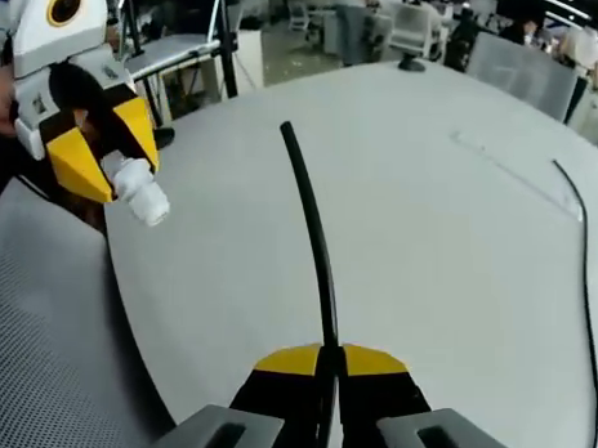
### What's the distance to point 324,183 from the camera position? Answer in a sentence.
The camera sees point 324,183 at a depth of 0.361 meters.

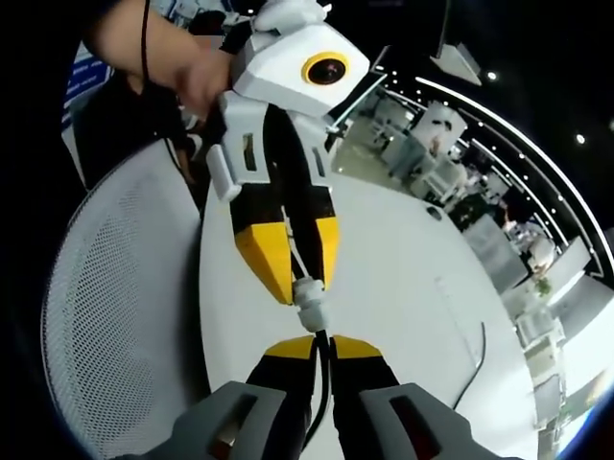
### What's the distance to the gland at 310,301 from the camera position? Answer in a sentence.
The camera sees the gland at 310,301 at a depth of 0.109 meters.

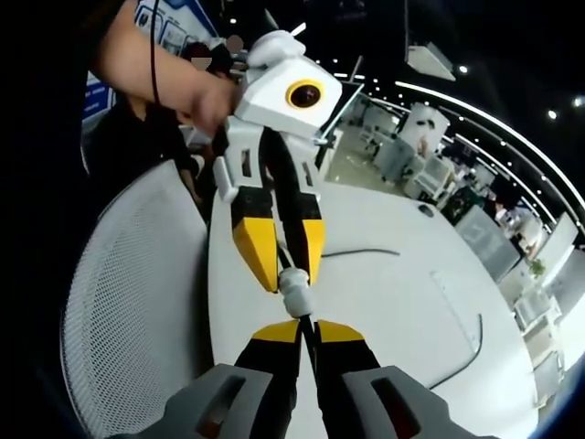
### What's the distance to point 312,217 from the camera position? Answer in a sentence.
The camera sees point 312,217 at a depth of 0.146 meters.

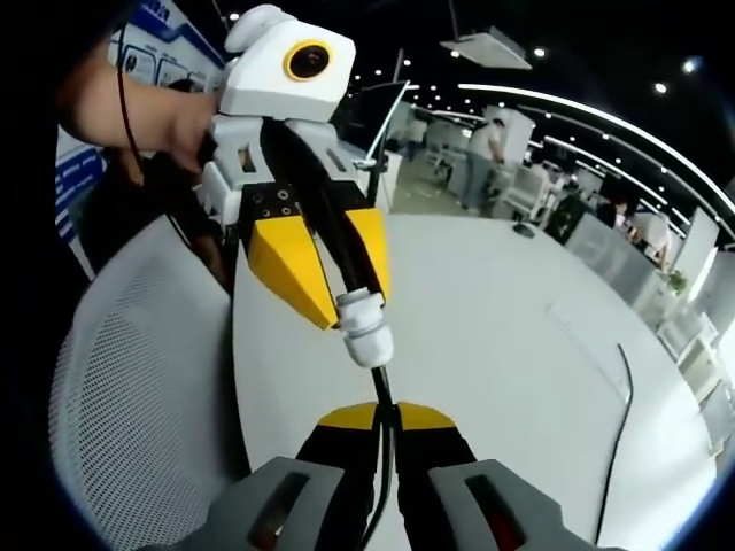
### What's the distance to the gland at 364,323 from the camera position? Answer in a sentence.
The camera sees the gland at 364,323 at a depth of 0.094 meters.

